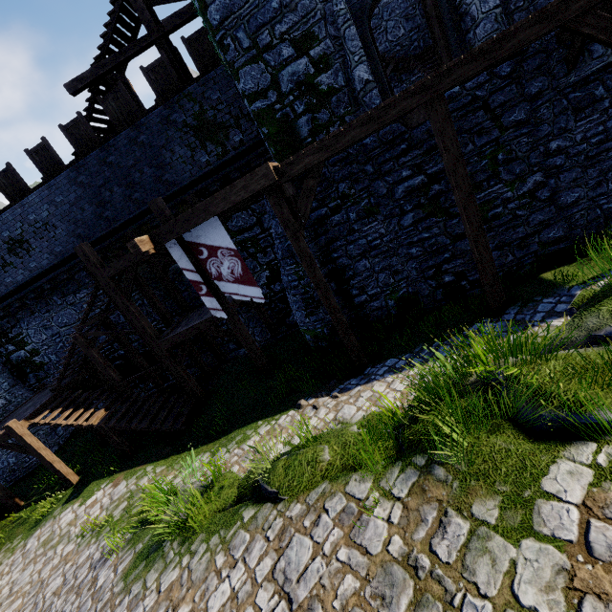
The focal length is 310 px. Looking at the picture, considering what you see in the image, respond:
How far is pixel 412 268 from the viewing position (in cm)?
967

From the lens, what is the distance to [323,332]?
1035cm

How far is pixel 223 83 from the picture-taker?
35.2ft

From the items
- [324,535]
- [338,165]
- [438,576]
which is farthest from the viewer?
[338,165]

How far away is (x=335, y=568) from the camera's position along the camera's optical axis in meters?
3.04

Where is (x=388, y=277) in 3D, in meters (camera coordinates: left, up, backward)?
(-2.66, 0.91, -9.84)

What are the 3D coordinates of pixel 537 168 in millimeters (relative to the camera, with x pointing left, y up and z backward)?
(-6483, 3836, -8555)

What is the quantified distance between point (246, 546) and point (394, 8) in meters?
20.1

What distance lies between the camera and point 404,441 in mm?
3961

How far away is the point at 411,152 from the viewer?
29.0ft

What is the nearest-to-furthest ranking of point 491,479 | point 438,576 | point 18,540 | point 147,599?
point 438,576, point 491,479, point 147,599, point 18,540

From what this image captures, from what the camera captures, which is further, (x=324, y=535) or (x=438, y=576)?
(x=324, y=535)

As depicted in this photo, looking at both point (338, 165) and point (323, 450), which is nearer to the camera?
point (323, 450)

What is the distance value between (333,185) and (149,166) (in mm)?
7424

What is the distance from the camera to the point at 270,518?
416 centimetres

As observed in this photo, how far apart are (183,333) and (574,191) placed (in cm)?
1274

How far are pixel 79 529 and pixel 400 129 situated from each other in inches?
579

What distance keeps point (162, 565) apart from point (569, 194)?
12.6m

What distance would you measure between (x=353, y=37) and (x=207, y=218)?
6.19 m

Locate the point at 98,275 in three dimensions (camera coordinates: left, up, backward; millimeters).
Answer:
(6903, 1004, -10203)

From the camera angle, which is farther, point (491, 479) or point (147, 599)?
point (147, 599)

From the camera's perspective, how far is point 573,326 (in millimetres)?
4391

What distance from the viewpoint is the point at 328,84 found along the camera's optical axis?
28.7 ft
